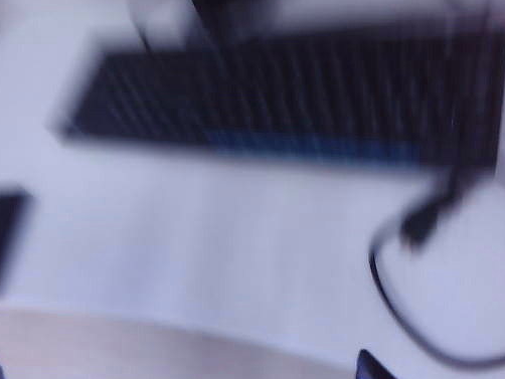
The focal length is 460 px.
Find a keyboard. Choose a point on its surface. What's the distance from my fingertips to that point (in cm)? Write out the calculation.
Where the fingertips would meet: pixel (181, 357), depth ≈ 9.6 cm
Keyboard: pixel (384, 96), depth ≈ 39.0 cm
Forward = object depth - fingertip depth = 39.0 - 9.6 = 29.4 cm
Right of the fingertips ≈ 14.5 cm
Down from the fingertips ≈ -10.8 cm
Distance = sqrt(forward^2 + right^2 + down^2) = sqrt(29.4^2 + 14.5^2 + (-10.8)^2) = 34.5 cm
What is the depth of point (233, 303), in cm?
37.7
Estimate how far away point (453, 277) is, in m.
0.326
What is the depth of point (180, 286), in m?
0.403
